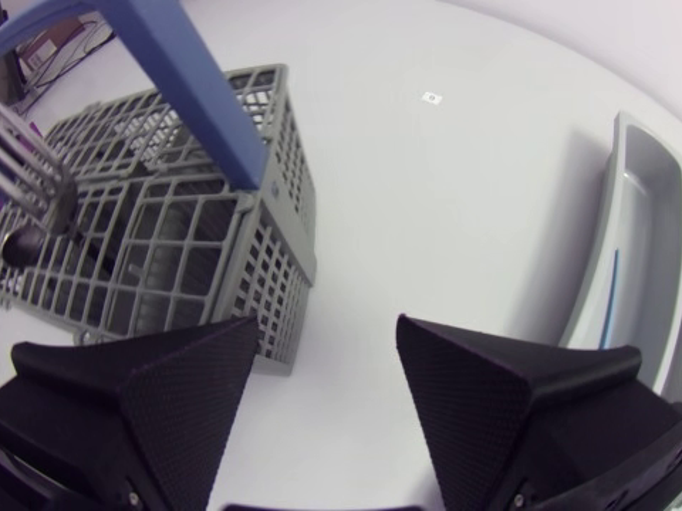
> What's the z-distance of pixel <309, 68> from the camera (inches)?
12.9in
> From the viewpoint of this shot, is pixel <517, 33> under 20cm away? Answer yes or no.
no
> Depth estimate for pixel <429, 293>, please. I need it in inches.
8.3in
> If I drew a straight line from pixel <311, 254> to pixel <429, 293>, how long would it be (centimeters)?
8.3cm
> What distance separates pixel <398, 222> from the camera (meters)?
0.235m
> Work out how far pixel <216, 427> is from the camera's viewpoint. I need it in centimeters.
7.9cm
